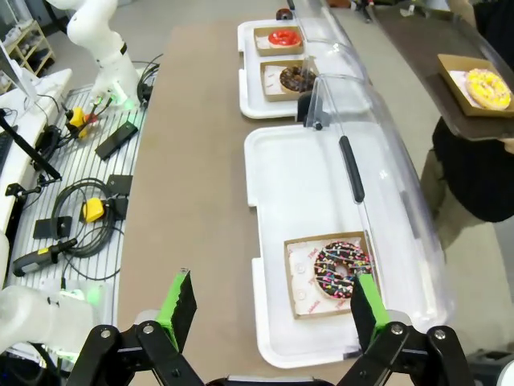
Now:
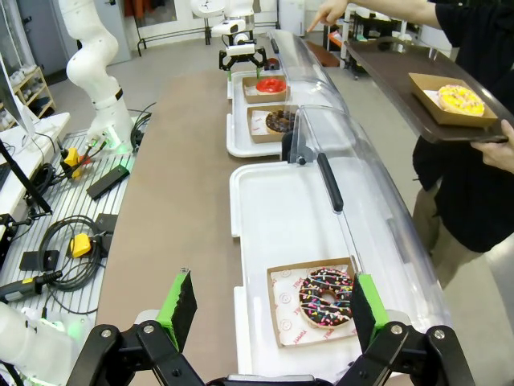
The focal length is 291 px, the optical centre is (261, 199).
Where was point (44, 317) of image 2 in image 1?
[63, 287]
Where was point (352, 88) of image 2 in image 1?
[362, 31]
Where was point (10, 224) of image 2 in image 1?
[20, 194]
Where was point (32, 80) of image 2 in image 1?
[29, 33]
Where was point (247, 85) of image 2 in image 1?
[259, 36]
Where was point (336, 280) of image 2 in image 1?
[350, 254]
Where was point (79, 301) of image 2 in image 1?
[96, 266]
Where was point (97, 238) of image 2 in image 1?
[110, 201]
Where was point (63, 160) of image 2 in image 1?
[69, 121]
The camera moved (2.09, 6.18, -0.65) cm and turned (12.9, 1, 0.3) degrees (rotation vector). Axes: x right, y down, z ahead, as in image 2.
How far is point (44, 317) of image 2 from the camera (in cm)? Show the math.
Match in image 1: (63, 287)
Lens distortion: too large to triangulate
Estimated depth ≈ 50.9 cm
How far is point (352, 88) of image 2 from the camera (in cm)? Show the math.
Match in image 1: (362, 31)
Lens distortion: too large to triangulate
Estimated depth ≈ 269.0 cm
